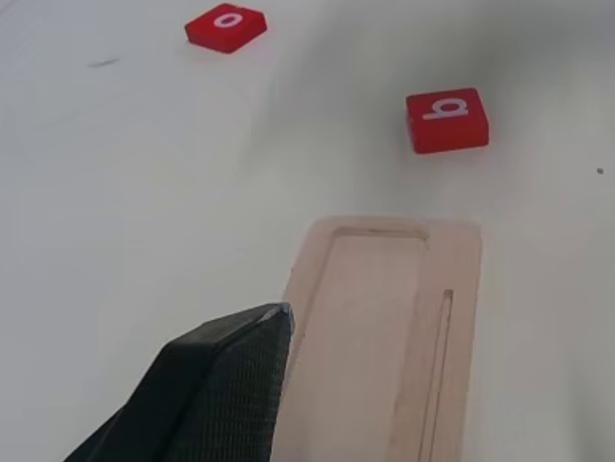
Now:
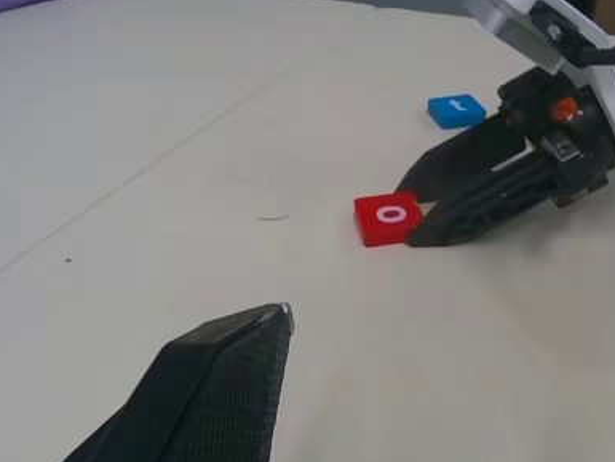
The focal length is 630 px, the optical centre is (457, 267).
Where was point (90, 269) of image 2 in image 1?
out of view
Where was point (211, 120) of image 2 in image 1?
out of view
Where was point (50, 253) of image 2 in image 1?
out of view
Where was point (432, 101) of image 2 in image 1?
out of view
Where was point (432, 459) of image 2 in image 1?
[283, 204]
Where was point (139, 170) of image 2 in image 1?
out of view
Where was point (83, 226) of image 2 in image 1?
out of view
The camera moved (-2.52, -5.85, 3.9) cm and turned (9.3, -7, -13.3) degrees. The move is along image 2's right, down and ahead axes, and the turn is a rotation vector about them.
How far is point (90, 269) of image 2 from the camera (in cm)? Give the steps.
In image 1: out of view, so can't triangulate
Depth by eye ≈ 27.1 cm
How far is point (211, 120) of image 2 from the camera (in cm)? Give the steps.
In image 1: out of view, so can't triangulate
Depth by eye ≈ 39.5 cm
